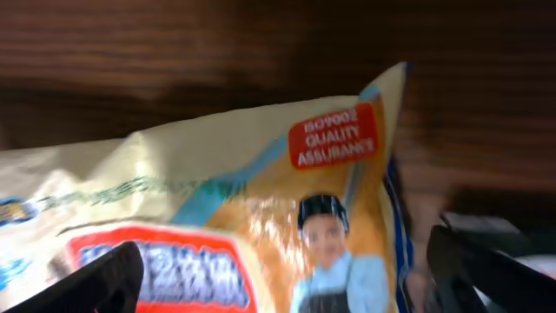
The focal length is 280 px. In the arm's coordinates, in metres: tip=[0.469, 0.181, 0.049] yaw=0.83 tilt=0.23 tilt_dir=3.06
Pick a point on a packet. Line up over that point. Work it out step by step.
Packet: pixel (218, 200)
Where the gripper would land: (276, 251)
Gap right in the picture ≈ -0.021 m
Gap up in the picture ≈ 0.017 m
Picture right, in the arm's axes = (cos(yaw), sin(yaw)) = (cos(0.83), sin(0.83)) = (0.675, 0.738)
Picture up, in the arm's axes = (-sin(yaw), cos(yaw)) = (-0.738, 0.675)
Move = gap right · picture right + gap up · picture up = -0.021 · (0.675, 0.738) + 0.017 · (-0.738, 0.675) = (-0.027, -0.004) m
Target = tip + move = (0.469, 0.181) + (-0.027, -0.004) = (0.442, 0.177) m
Length of the move = √((-0.027)² + (-0.004)²) = 0.027 m
Lined up to begin with (within 0.02 m)? 0.027 ≥ 0.02, so no
